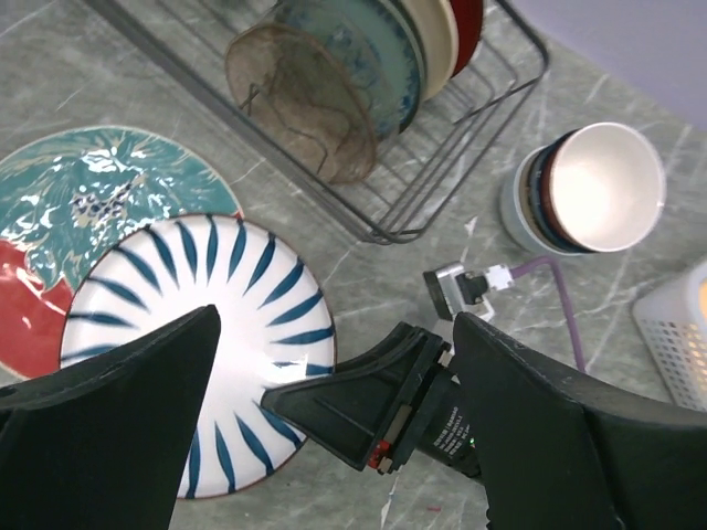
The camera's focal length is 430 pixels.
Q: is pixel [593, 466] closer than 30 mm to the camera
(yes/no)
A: No
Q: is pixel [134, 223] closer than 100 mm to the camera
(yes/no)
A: No
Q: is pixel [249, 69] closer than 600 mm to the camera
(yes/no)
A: Yes
